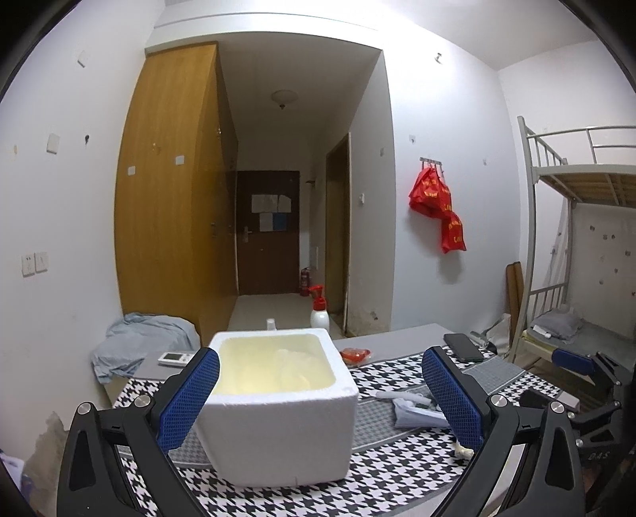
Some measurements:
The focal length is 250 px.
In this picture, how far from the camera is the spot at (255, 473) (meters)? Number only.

0.22

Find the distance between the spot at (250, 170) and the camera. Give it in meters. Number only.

3.61

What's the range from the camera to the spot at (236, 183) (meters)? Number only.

3.59

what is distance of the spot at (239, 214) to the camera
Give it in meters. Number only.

3.71

